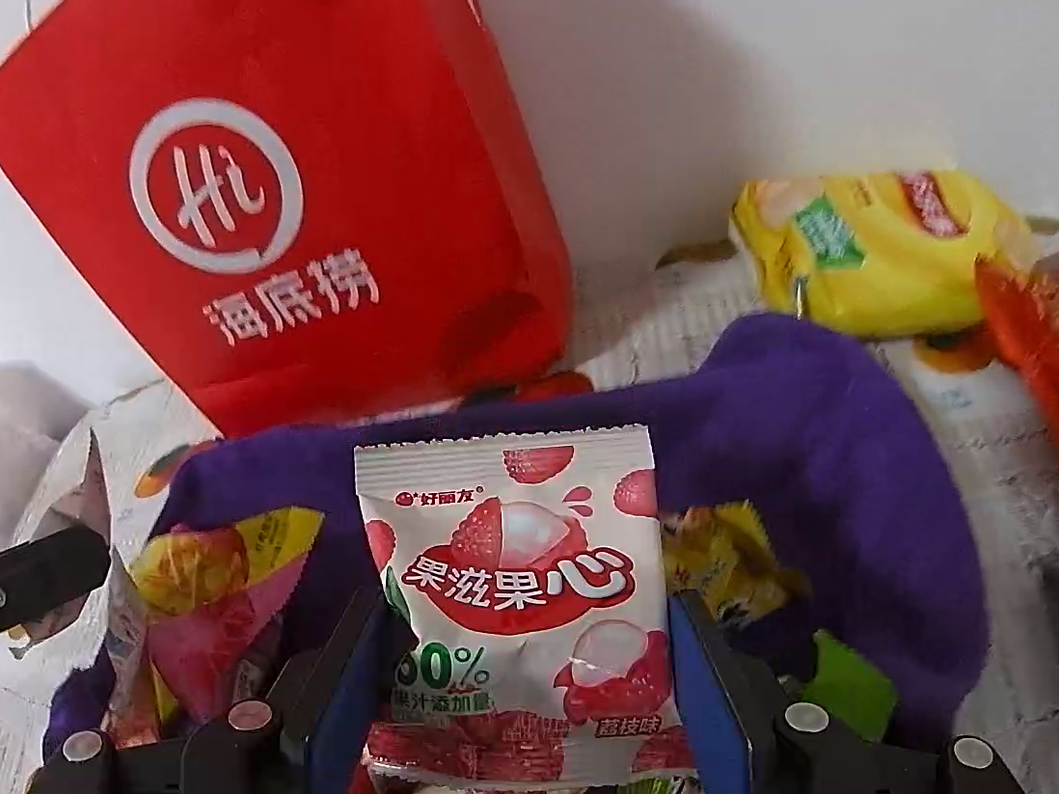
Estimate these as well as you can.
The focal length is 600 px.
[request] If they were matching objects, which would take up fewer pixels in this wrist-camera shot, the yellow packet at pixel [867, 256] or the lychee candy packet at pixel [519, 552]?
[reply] the yellow packet
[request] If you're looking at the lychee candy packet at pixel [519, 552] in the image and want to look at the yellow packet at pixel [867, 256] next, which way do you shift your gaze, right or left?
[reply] right
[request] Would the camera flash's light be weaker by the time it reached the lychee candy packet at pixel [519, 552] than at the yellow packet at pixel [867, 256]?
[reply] no
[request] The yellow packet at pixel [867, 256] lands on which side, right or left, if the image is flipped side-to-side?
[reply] left
